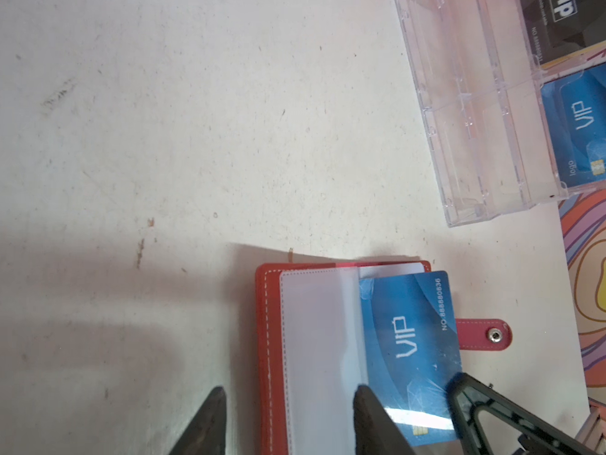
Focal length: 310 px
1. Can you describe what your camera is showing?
An open red card holder with clear sleeves and a blue VIP card lies on a scuffed white surface, with a clear plastic box holding more cards at the top right and dark gripper fingers at the bottom edge.
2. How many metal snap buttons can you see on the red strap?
Just one.
3. If we only count the gripper's forward direction, how far is the glossy blue credit card at pixel column 404, row 336 from the fingertips?
Something like 6.4 cm.
4. Quick one: lateral offset from the jaws to the glossy blue credit card at pixel column 404, row 336?
From here, 6.4 cm right.
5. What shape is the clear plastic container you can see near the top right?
It is rectangular.
